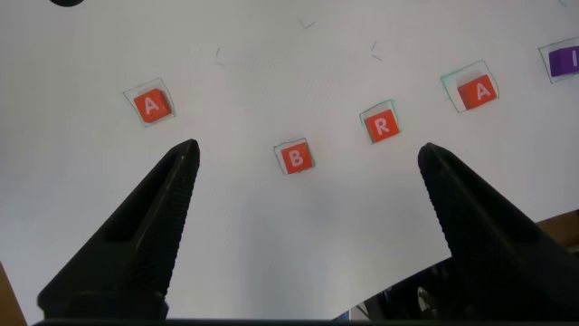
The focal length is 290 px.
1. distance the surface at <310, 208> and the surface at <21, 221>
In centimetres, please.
approx. 35.0cm
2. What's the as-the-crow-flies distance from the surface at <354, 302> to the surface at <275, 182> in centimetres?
approx. 17.5cm
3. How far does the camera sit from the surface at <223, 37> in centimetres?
approx. 34.2cm
